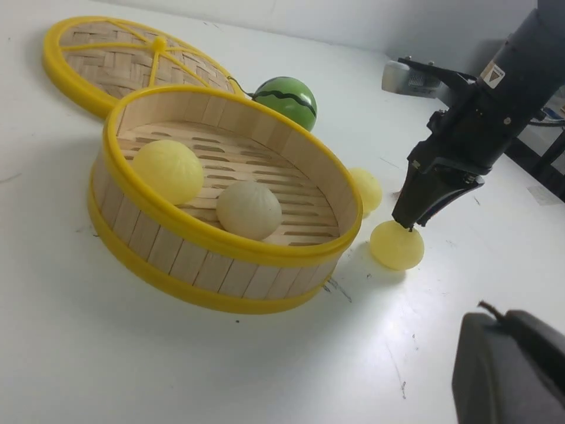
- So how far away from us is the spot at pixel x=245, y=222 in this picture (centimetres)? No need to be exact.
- 40 cm
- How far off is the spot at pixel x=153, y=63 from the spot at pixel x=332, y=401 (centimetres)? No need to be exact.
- 39 cm
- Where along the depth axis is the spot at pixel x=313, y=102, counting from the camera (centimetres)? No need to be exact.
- 60 cm
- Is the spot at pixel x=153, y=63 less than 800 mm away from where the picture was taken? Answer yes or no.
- Yes
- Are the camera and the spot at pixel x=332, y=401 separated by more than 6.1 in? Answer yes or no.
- Yes
